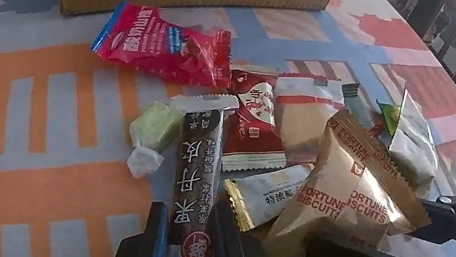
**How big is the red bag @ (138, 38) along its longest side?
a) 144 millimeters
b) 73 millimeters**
b)

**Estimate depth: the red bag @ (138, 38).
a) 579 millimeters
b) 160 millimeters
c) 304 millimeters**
b)

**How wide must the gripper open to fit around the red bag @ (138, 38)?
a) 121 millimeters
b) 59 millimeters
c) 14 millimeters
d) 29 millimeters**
d)

